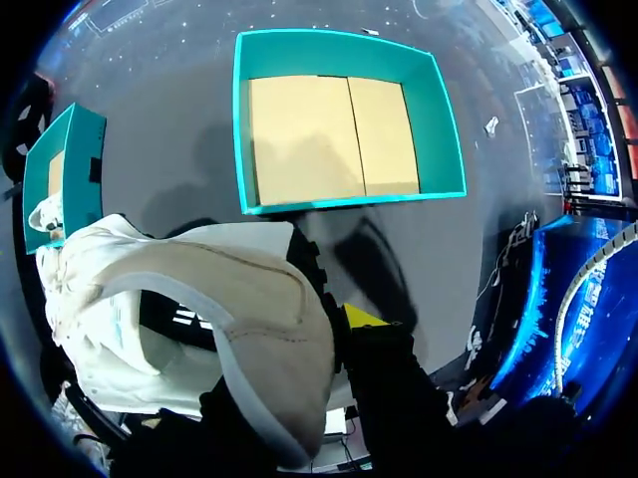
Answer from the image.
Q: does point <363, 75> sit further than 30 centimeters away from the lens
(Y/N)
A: Y.
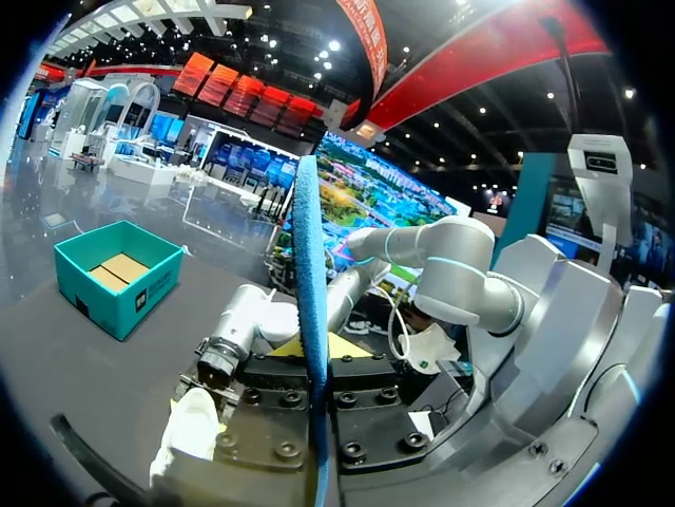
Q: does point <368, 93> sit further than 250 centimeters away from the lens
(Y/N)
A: Y.
